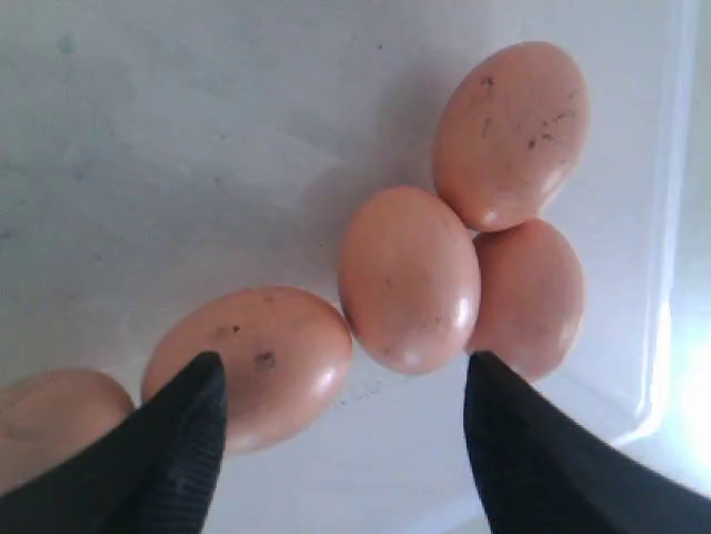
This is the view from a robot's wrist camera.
Which object lies further away from the lens, the surface at (443,154) or the surface at (52,436)? Use a full sentence.
Of the surface at (443,154) and the surface at (52,436), the more distant from the viewpoint is the surface at (443,154).
Which has the lower depth value, the surface at (414,258) or the surface at (392,464)? Use a full sentence.
Measured from the camera, the closer of the surface at (414,258) and the surface at (392,464) is the surface at (414,258).
how far away is the surface at (400,305) from the camera in this shot
In centimetres, please. Use a full sentence.
From the viewpoint of this photo, the surface at (400,305) is 14.8 centimetres away.
